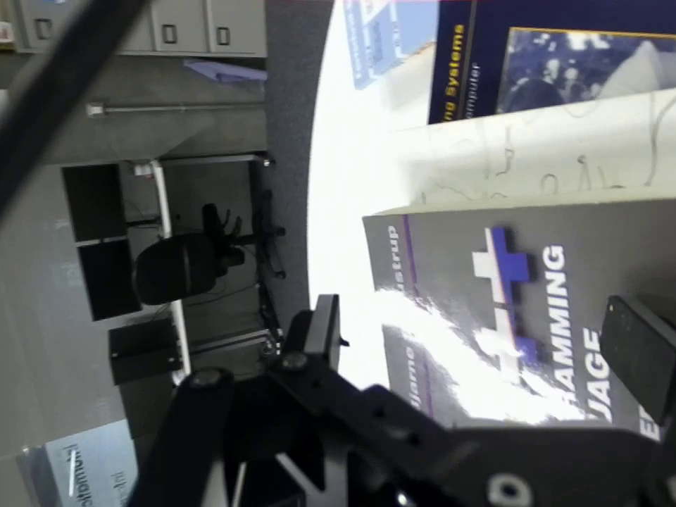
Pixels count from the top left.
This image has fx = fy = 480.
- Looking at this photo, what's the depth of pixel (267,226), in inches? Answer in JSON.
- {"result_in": 144.4}
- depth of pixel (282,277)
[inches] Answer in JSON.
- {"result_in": 142.0}
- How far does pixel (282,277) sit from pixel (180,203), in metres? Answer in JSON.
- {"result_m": 0.907}
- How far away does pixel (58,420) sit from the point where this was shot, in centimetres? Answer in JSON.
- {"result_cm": 384.7}
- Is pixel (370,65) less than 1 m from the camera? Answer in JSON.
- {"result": true}
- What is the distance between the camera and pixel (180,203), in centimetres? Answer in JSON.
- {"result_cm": 359.0}
